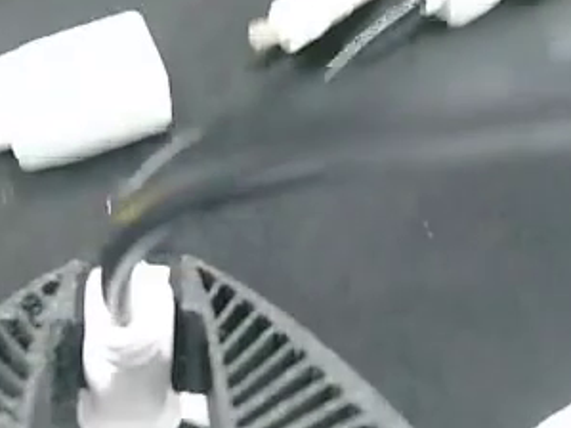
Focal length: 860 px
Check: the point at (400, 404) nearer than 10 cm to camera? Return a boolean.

false

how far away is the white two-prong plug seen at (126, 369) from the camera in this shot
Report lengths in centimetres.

12.0 cm

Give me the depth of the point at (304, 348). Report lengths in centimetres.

11.0 cm

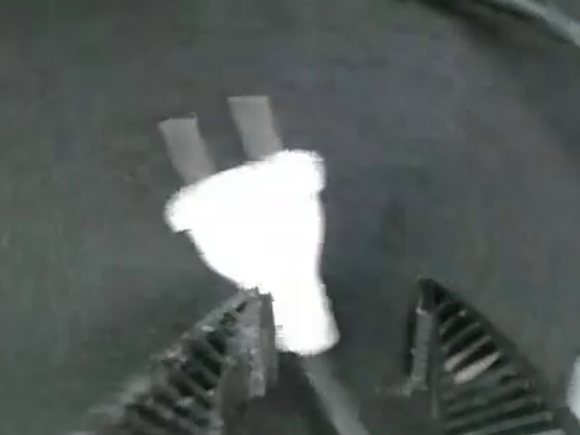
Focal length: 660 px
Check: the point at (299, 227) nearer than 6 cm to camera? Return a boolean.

false

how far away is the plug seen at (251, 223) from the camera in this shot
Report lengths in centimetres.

13.9 cm

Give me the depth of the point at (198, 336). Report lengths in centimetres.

11.6 cm

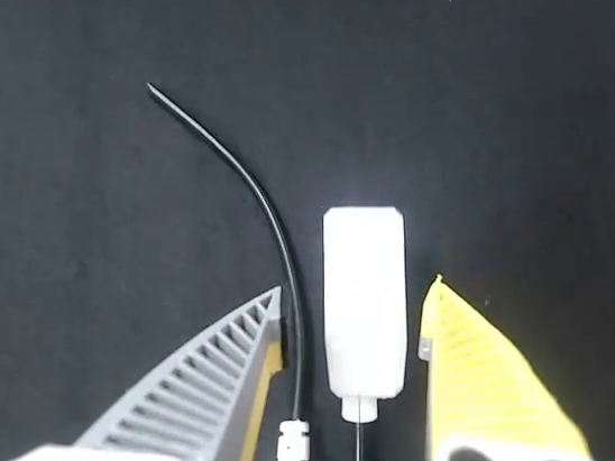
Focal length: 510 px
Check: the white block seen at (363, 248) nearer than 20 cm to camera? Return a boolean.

true

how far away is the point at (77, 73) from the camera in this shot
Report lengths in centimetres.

16.6 cm

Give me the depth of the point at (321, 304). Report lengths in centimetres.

14.8 cm

